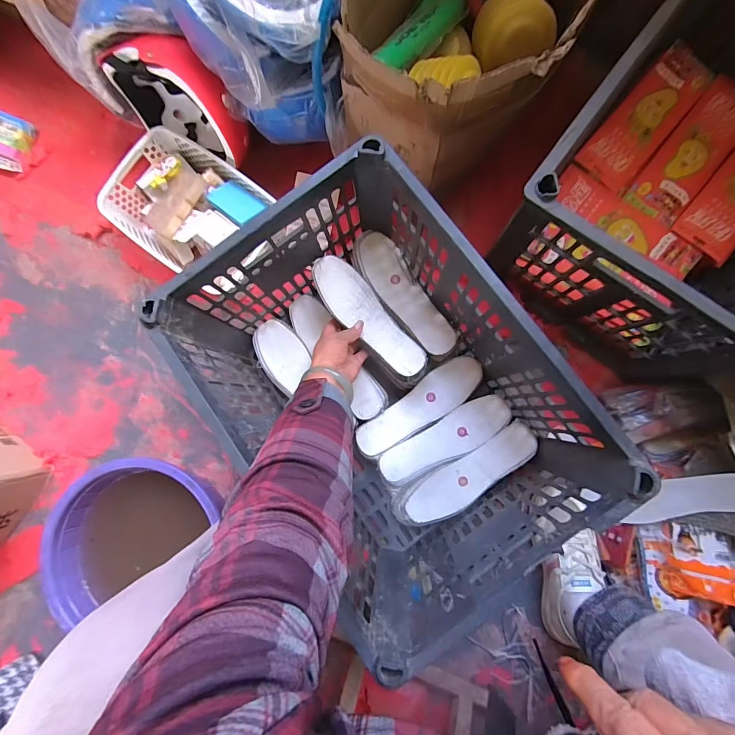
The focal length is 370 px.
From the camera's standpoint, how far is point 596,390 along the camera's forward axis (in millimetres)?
658

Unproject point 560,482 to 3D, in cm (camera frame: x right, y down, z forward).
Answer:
(25.2, 15.1, 48.1)

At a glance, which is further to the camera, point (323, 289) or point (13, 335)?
point (13, 335)

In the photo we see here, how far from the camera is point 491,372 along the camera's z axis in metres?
0.571

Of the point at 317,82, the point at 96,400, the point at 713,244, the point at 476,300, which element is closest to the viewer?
the point at 476,300

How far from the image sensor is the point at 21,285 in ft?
2.408

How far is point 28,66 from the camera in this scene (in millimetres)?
766

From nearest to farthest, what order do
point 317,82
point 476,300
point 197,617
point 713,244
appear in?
point 197,617 → point 476,300 → point 317,82 → point 713,244

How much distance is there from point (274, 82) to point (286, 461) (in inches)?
21.18

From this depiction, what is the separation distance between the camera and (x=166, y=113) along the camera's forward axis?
2.295 ft

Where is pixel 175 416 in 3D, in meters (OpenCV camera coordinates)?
(-0.358, 0.092, 0.686)

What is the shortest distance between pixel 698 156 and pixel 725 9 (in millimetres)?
192

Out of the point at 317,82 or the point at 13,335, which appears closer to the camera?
the point at 317,82

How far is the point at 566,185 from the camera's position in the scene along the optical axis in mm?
597

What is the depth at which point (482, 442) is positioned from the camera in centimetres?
59.3

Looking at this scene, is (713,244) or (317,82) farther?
(713,244)

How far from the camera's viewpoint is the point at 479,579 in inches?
15.89

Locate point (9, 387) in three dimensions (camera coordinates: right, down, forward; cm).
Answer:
(-70.3, 3.8, 72.1)

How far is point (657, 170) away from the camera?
596 millimetres

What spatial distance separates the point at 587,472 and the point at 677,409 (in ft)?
0.756

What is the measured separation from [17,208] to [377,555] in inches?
38.67

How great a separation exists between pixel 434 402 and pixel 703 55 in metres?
0.710

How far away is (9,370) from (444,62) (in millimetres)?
935
